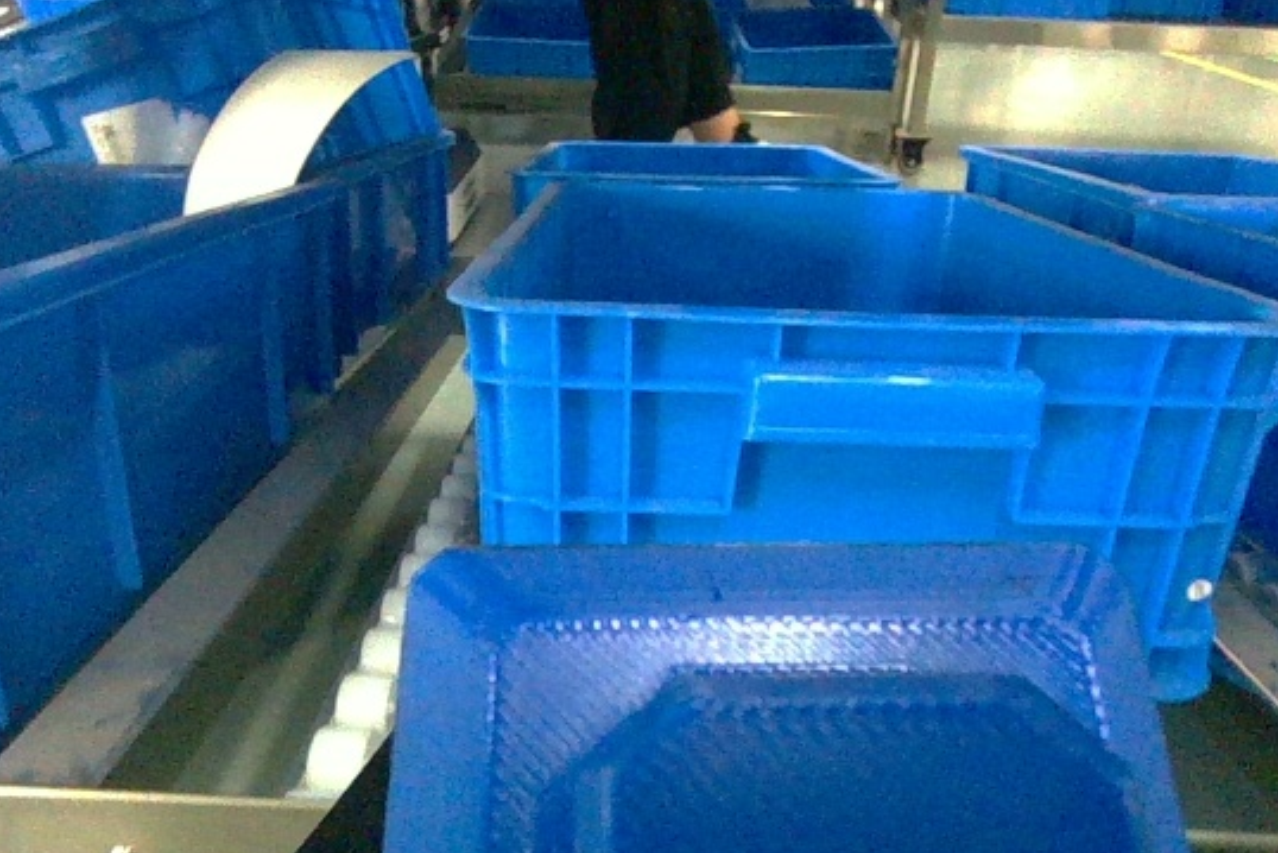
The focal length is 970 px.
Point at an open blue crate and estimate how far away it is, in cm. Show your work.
Position in the image: (880, 352)
Endpoints: (453, 301), (1246, 485)
Size in pixels = sqrt((1246 - 453)^2 + (485 - 301)^2) = 814 px
Physical size: about 31.0 cm
Depth = focal length * physical size / size in pixels = 970 * 31.0 / 814 = 36.9 cm
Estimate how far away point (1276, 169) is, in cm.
102.6
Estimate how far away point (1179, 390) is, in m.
0.35
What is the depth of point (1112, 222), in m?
0.75
